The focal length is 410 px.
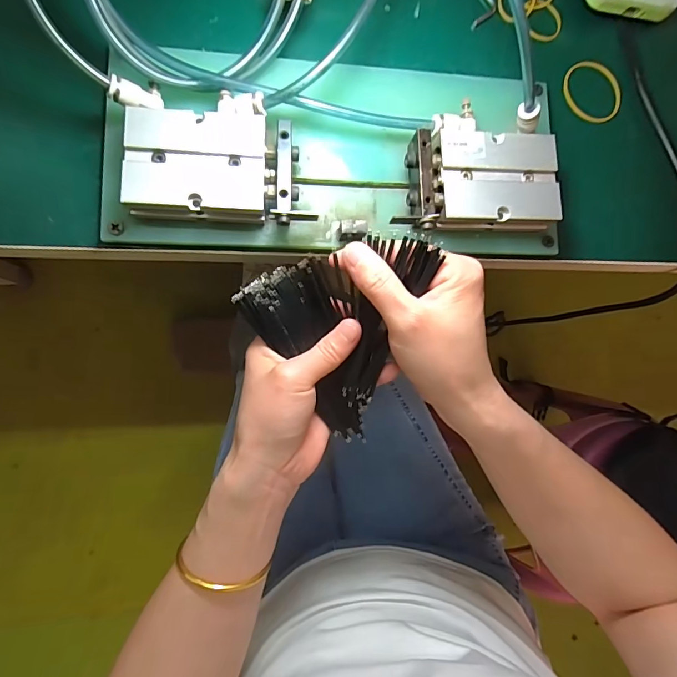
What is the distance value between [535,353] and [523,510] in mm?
1079

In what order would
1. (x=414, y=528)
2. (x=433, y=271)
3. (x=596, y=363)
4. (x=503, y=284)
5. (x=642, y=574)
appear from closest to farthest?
(x=433, y=271) < (x=642, y=574) < (x=414, y=528) < (x=503, y=284) < (x=596, y=363)

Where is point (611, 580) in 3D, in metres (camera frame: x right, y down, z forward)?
(0.169, 0.149, 0.256)

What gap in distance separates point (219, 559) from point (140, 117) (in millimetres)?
250

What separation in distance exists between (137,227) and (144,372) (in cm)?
80.7

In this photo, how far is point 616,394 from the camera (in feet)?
4.04

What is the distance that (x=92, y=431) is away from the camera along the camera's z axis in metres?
0.91

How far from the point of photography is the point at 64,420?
903mm

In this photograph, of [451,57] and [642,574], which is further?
[451,57]

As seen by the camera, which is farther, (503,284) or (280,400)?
(503,284)

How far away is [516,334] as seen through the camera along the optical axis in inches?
40.75

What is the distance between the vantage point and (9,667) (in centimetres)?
84.1

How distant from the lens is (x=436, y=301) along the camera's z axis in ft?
0.72

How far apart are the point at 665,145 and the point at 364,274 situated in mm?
250

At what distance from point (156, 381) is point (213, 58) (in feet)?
2.77

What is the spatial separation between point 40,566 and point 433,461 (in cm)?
91.1

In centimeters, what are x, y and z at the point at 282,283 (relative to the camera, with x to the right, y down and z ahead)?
(-3.4, -3.3, 24.9)

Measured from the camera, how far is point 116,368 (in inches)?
37.23

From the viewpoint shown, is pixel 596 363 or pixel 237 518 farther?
pixel 596 363

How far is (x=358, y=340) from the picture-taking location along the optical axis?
24.3 cm

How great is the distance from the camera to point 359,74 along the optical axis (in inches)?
10.48

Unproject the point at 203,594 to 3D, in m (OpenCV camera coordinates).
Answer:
(-0.078, 0.148, 0.240)

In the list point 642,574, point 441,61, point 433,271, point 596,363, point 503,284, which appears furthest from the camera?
point 596,363
